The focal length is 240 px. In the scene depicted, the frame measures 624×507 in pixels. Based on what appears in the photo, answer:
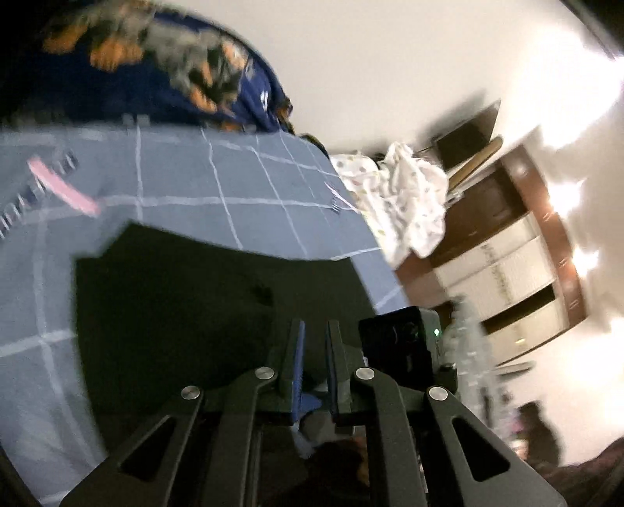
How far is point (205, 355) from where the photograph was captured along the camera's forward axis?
0.632 ft

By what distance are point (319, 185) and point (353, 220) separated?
0.129m

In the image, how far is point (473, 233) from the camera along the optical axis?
3.284m

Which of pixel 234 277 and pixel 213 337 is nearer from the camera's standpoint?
pixel 213 337

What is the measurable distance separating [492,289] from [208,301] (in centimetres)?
426.9

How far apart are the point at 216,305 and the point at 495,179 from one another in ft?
14.205

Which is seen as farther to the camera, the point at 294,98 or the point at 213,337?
the point at 294,98

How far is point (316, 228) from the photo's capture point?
455 mm

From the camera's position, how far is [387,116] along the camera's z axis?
85.1cm

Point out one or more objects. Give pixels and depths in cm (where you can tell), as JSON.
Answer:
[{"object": "dark blue patterned blanket", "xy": [156, 77]}, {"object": "brown cabinet", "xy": [507, 266], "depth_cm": 296.4}, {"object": "blue checked bed sheet", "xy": [249, 183], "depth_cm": 36.9}]

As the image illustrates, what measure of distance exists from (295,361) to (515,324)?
4.596m

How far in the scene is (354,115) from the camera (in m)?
0.768

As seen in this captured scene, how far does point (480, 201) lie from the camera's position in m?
3.142

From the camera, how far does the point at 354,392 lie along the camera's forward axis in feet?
0.238

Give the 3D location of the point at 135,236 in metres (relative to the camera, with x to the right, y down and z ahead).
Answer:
(-0.176, -0.028, 0.189)

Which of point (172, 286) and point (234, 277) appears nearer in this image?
point (172, 286)

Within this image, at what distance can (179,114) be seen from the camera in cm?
27.2

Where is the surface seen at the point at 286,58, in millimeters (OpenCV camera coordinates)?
(-64, -492, 414)
